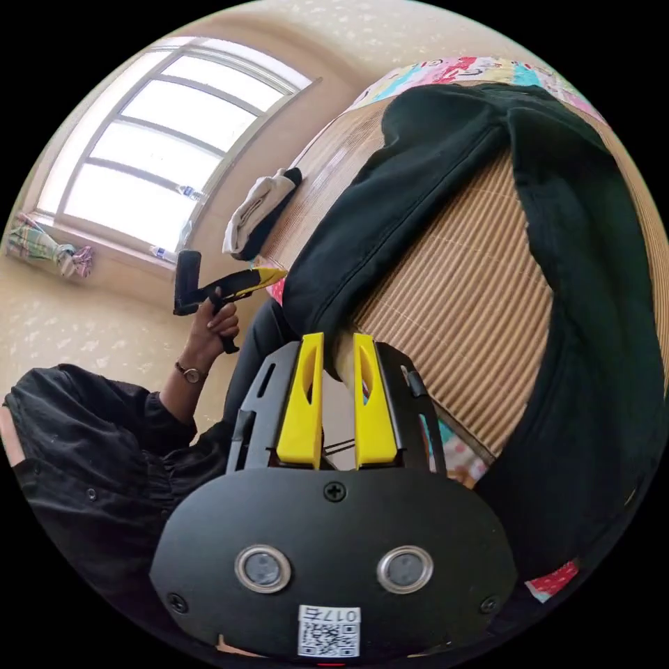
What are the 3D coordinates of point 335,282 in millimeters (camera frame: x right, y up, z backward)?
(0, 79, -253)

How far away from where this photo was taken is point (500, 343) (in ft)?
0.470

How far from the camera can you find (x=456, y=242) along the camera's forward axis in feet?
0.616

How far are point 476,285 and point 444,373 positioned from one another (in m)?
0.098

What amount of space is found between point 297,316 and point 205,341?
0.543ft

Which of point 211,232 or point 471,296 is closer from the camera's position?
point 471,296

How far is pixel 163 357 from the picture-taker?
93.9 cm

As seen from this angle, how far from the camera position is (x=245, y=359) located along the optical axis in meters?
0.463

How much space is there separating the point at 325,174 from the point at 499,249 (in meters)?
0.580

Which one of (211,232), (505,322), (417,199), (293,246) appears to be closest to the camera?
(505,322)

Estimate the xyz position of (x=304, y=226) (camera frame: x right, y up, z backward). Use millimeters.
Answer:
(-81, 304, -462)

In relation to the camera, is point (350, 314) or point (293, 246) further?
point (293, 246)

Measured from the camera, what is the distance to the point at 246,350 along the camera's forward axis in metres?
0.475

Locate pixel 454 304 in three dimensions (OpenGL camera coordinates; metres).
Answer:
(0.124, 0.040, -0.180)

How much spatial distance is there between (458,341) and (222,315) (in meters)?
0.324

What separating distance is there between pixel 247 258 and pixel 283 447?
0.750 metres

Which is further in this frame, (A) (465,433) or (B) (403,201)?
(B) (403,201)

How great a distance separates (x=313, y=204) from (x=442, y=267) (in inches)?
17.64

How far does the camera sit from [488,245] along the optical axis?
162 millimetres

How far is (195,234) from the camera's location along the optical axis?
3.664ft

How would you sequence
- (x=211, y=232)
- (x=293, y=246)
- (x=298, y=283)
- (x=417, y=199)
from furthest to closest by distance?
(x=211, y=232) > (x=293, y=246) > (x=298, y=283) > (x=417, y=199)

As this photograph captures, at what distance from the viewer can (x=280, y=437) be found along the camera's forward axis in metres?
0.064

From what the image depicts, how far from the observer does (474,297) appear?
0.547ft
